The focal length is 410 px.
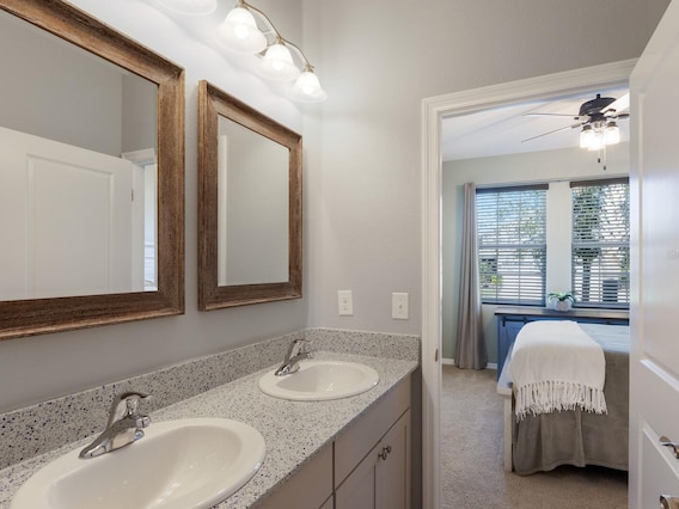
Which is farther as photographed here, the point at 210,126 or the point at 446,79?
the point at 446,79

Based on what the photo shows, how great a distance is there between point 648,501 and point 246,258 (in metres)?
1.50

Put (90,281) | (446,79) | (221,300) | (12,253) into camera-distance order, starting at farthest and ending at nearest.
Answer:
(446,79)
(221,300)
(90,281)
(12,253)

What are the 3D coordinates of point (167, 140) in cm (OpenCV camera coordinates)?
(-53, -35, 125)

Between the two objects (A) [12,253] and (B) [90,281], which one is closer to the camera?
(A) [12,253]

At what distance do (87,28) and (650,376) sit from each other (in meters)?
1.78

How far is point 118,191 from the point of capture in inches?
43.7

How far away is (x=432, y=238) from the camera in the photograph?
5.91ft

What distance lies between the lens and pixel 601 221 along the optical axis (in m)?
4.57

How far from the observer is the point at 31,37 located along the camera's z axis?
0.92 metres

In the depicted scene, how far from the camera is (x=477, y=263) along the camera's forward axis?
485 centimetres

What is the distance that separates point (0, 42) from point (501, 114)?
3482 mm

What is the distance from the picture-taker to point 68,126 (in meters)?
1.00

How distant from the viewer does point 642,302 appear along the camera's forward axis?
4.26ft

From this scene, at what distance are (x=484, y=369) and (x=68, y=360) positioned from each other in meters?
4.62

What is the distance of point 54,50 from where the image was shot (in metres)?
0.97

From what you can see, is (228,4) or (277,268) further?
(277,268)

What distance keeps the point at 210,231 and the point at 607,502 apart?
2489 millimetres

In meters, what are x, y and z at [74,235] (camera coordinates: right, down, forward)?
(-0.66, -0.05, 1.00)

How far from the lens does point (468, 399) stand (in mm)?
3768

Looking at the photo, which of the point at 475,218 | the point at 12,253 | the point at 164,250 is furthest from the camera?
the point at 475,218

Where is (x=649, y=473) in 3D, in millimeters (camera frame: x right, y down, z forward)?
(887, 628, 1186)

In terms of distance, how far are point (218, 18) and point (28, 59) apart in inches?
27.5
